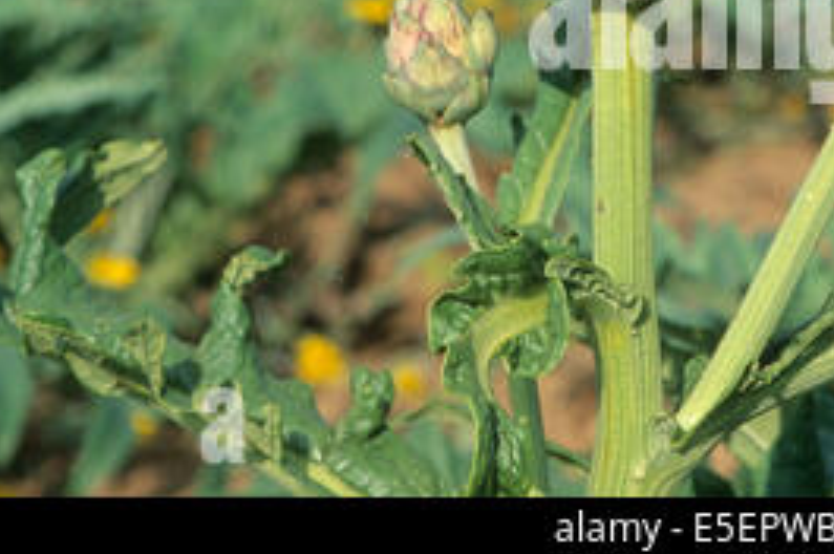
the point at (605,36) range from camera = 63cm
distance between the point at (624,395) and the serrated green leaf at pixel (168,360) = 12cm
range to the serrated green leaf at pixel (168,360) = 68cm
the point at (624,395) observed depth = 65cm
estimated depth of the point at (511,203) = 68cm
distance camera to the point at (508,335) = 63cm
